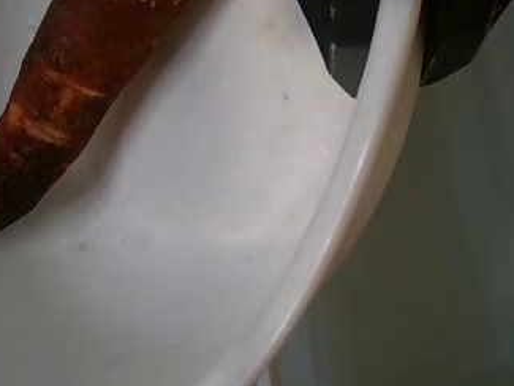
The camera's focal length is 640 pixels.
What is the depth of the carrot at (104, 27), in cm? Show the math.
Real size ≈ 2.1 cm
Opposite edges: (52, 1), (151, 52)
Apparent size = √((151 - 52)² + (52 - 1)²) = 111 px
Distance = focal length × real size / apparent size = 640 × 2.1 / 111 = 12.1 cm
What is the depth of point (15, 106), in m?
0.135
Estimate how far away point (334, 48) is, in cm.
7.7
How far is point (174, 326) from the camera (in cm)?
12.6
